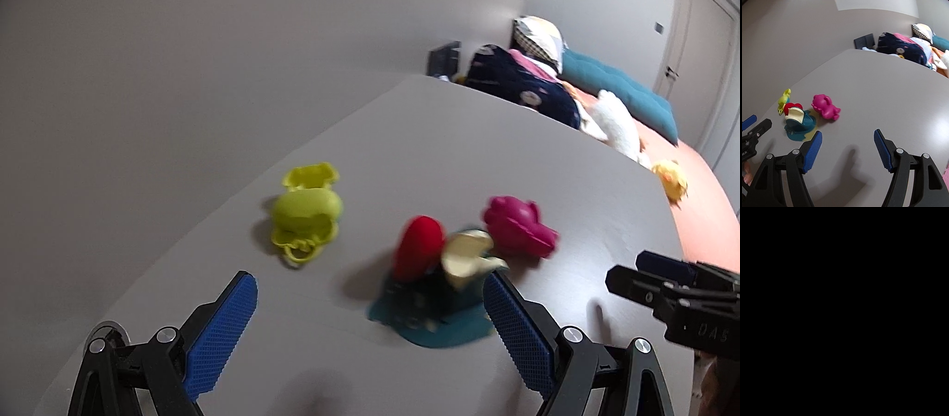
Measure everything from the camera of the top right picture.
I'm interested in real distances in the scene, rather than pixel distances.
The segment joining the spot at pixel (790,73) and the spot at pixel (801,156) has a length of 35 centimetres.
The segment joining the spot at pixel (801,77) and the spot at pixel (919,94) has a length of 40 centimetres.
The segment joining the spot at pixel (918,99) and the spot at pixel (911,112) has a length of 4 centimetres.
